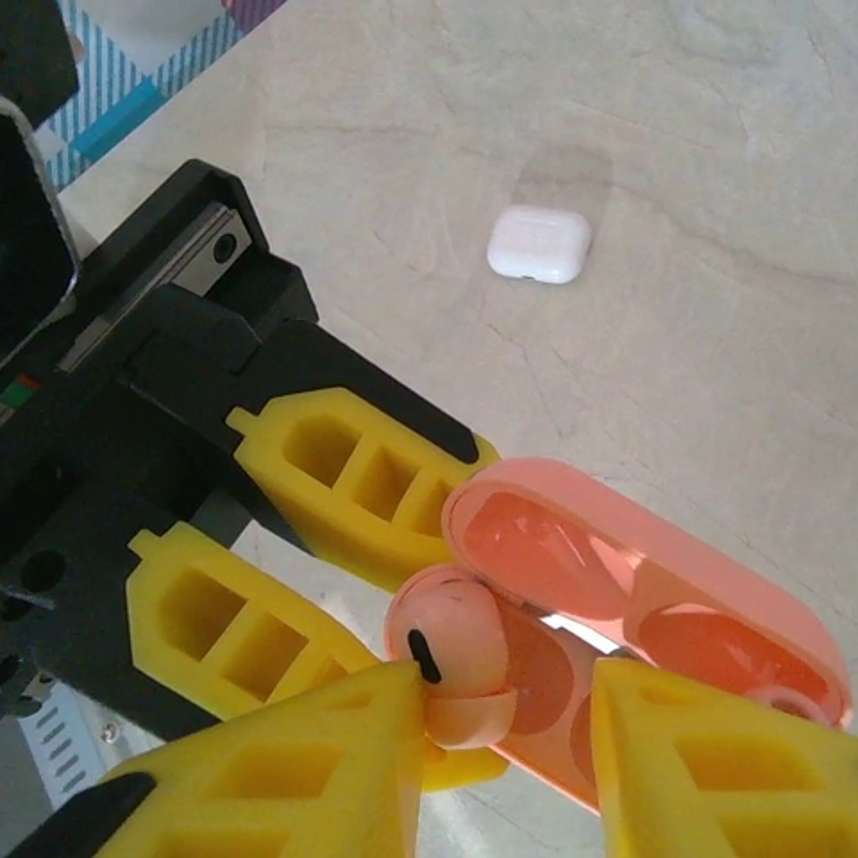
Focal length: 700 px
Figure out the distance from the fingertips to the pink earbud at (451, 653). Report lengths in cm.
1.0 centimeters from the fingertips.
